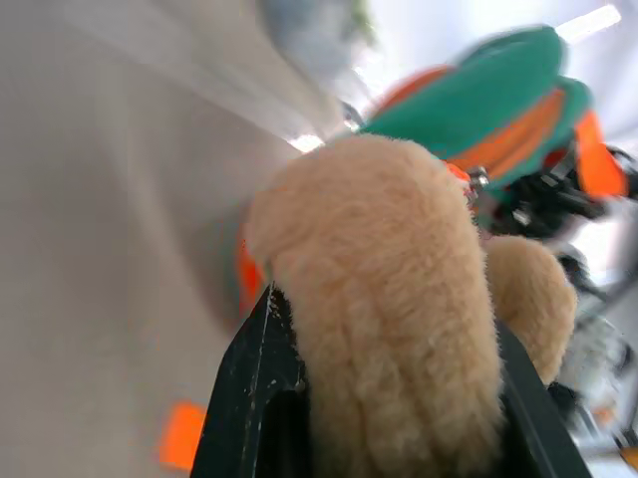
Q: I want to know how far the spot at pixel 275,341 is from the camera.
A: That's 6.3 centimeters.
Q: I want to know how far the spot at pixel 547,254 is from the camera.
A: That's 9.8 centimeters.
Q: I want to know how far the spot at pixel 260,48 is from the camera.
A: That's 41.7 centimeters.
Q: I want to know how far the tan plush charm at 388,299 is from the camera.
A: That's 5.7 centimeters.
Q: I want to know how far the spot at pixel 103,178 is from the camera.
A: That's 16.2 centimeters.
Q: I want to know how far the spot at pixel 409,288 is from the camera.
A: That's 5.6 centimeters.
